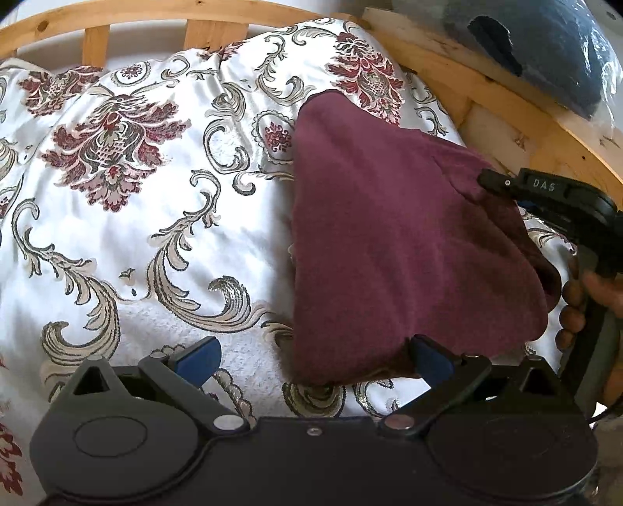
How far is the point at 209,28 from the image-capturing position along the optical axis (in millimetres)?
372

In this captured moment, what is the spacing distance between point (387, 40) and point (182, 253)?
0.60 meters

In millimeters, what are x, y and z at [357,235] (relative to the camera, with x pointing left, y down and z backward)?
(-28, -24, -190)

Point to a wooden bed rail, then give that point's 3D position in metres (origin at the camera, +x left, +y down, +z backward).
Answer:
(506, 101), at (-0.306, -0.272, -0.336)

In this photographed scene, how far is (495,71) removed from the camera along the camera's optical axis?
0.33 metres

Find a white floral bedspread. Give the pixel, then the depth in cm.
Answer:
[164, 218], 22.8 cm

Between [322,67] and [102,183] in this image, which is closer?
[102,183]

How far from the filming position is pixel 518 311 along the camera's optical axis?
0.16 m

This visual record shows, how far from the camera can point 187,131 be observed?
272 mm

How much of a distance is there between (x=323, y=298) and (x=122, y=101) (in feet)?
1.17

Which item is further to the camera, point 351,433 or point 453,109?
point 453,109

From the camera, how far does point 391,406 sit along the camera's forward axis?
17.7cm

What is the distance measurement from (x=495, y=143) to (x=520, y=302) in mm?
378

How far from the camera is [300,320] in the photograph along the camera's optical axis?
16.9 centimetres

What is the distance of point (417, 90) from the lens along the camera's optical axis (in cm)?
43.9

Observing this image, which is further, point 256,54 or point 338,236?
point 256,54

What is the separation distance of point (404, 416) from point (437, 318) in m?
0.12

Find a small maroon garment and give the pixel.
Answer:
[397,241]

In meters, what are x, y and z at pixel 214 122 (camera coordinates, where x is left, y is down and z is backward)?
(0.112, -0.168, -0.288)

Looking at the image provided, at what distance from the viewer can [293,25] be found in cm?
38.1
